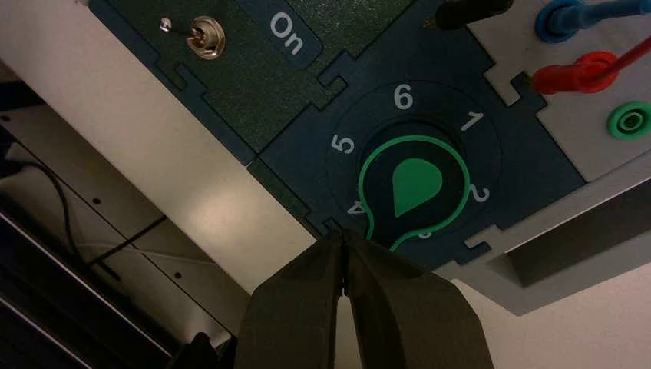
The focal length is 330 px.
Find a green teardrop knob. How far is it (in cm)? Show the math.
Position in the image: (415, 187)
Edges: (363, 207), (464, 162)
Size in the image = sqrt((464 - 363)**2 + (207 - 162)**2) = 111 px
True size ~ 4.1 cm
Depth = focal length * true size / size in the image = 330 * 4.1 / 111 = 12.2 cm
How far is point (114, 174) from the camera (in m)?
0.47
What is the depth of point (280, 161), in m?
0.15
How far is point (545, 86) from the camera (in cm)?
9.9
